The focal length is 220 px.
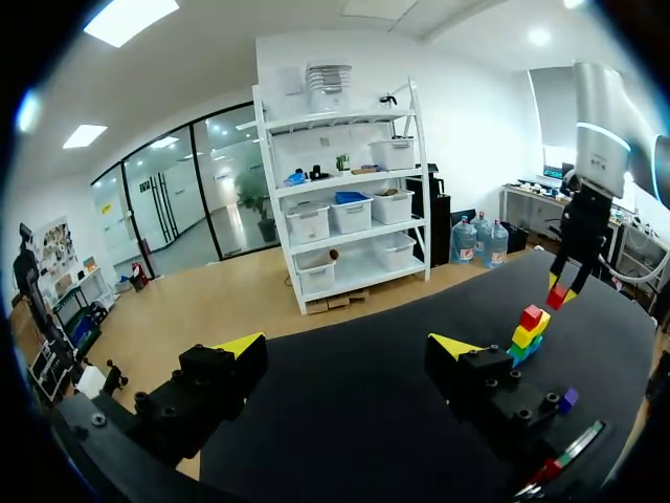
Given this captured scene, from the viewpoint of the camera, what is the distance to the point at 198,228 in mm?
2770

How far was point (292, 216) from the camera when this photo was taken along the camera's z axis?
1.423 metres

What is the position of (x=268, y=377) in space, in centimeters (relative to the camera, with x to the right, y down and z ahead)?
(-15.1, 23.9, 36.9)

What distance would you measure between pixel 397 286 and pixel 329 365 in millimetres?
1571

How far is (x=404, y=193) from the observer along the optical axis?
5.180 ft

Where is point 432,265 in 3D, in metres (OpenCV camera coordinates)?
(0.866, 0.093, 2.059)

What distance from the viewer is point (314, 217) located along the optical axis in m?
1.464

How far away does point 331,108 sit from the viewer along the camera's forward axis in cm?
125.8

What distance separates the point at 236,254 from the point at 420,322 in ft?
10.479

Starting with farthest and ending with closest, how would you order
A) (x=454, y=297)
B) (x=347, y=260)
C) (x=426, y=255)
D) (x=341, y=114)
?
1. (x=347, y=260)
2. (x=426, y=255)
3. (x=341, y=114)
4. (x=454, y=297)

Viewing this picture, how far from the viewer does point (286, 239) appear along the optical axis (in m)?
1.466

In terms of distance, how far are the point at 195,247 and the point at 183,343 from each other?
1911 mm

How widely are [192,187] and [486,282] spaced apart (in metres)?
3.424

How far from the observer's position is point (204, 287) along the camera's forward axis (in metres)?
2.299

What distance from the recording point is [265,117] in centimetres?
146.5

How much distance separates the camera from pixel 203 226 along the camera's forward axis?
9.142ft

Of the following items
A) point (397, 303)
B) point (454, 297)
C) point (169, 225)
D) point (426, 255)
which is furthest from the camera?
point (169, 225)

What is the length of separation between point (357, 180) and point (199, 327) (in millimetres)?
1848

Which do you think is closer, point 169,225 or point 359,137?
point 359,137

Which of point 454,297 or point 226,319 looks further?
point 226,319

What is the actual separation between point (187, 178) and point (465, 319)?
3.447 metres

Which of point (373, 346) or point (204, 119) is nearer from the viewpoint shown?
point (373, 346)

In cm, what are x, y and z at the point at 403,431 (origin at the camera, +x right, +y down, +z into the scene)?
(8.8, 26.2, 24.5)
